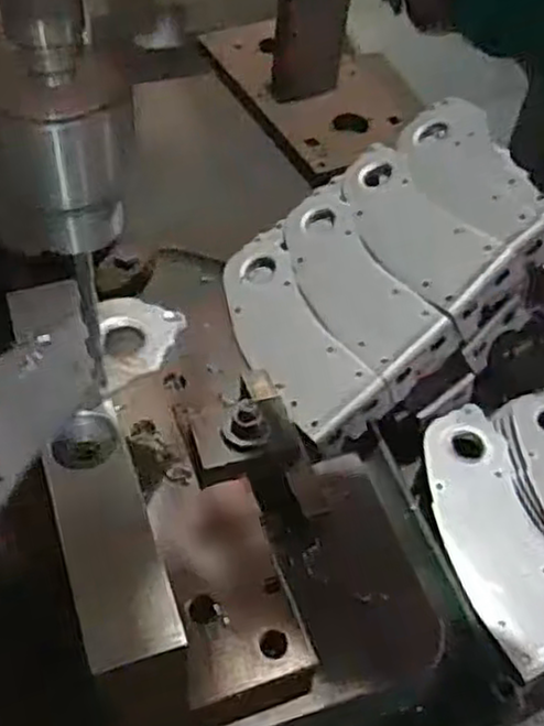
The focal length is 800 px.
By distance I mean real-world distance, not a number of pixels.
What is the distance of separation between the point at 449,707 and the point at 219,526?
6.37 inches

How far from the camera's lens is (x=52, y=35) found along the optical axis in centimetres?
24.7

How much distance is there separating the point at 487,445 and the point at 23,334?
32.7 centimetres

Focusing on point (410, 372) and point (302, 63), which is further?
point (302, 63)

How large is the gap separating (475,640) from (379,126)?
0.55 m

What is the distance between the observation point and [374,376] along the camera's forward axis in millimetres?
528

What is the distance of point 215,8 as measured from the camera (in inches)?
49.69

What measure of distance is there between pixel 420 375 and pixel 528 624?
0.553 ft

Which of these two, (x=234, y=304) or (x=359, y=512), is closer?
(x=359, y=512)

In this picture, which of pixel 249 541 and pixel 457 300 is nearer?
pixel 249 541

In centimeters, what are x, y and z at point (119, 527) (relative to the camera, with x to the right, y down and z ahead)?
(-6.7, 7.2, 35.2)

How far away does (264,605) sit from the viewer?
0.43m

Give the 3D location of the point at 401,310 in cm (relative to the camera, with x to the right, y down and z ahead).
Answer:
(8.8, -3.6, 55.0)

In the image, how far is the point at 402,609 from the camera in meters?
0.47

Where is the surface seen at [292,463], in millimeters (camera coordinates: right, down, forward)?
(12, 61, 490)

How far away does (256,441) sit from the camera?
468 millimetres

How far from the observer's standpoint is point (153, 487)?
47.1cm

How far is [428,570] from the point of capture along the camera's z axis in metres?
0.51

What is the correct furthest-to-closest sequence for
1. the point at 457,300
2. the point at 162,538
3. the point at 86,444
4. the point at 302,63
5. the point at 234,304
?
the point at 302,63
the point at 234,304
the point at 457,300
the point at 162,538
the point at 86,444

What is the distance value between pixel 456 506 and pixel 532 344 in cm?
17.0

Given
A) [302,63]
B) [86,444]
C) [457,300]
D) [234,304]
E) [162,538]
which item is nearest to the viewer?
[86,444]

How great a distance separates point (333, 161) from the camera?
80.6cm

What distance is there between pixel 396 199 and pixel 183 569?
320 mm
